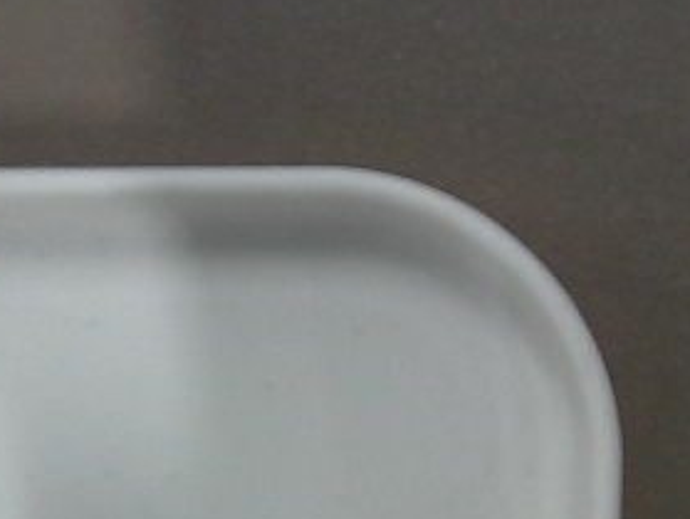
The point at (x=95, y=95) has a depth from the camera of 0.154 m.
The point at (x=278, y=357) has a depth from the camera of 0.146 m.
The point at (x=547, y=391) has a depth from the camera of 0.142 m.
